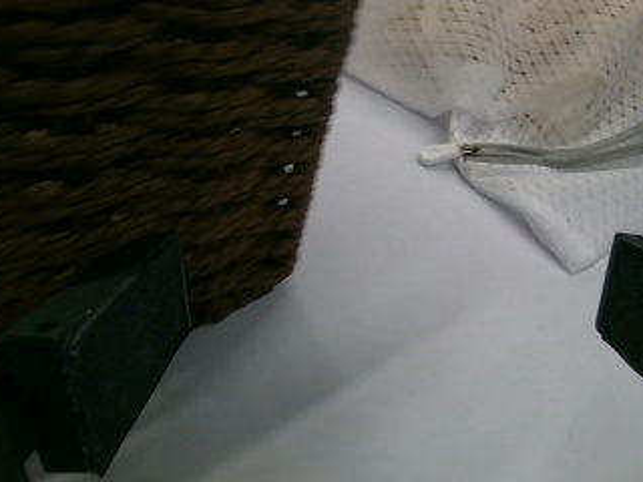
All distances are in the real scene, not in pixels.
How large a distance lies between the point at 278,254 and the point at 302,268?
0.032 m

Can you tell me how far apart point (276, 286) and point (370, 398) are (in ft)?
0.166

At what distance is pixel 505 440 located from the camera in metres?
0.129

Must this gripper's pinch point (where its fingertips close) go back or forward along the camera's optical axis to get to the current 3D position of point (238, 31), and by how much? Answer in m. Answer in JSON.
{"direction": "back", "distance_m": 0.032}

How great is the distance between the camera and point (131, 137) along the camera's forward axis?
0.082 metres

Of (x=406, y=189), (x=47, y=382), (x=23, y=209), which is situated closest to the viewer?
(x=47, y=382)

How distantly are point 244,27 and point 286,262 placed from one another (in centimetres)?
7.6

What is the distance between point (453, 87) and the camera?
0.811ft

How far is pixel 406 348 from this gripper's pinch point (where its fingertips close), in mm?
51

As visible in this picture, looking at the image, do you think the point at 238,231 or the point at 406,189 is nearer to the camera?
the point at 238,231

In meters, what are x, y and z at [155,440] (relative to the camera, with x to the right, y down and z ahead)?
(-0.043, 0.053, 0.117)

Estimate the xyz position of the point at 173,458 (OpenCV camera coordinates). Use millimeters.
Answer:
(-38, 56, 115)

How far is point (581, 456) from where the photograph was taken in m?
0.128

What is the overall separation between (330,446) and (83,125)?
0.326 feet

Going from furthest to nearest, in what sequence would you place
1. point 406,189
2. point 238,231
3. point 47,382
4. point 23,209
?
point 406,189
point 238,231
point 23,209
point 47,382

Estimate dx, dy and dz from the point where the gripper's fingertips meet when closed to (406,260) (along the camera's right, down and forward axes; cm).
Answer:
(1.8, 0.6, 6.4)

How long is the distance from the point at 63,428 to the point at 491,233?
17.6cm

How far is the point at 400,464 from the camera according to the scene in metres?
0.121

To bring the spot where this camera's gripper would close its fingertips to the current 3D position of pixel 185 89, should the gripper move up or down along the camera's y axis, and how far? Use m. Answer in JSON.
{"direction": "up", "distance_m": 0.030}

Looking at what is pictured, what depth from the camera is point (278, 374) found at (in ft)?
0.440

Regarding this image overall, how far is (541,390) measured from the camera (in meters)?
0.142

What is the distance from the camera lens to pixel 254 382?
131mm

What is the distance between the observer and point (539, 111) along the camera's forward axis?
0.243 meters

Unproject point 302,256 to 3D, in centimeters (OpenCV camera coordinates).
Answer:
(-0.7, 0.6, 16.9)

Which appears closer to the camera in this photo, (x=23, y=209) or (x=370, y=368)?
(x=23, y=209)

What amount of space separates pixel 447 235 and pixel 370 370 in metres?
0.077
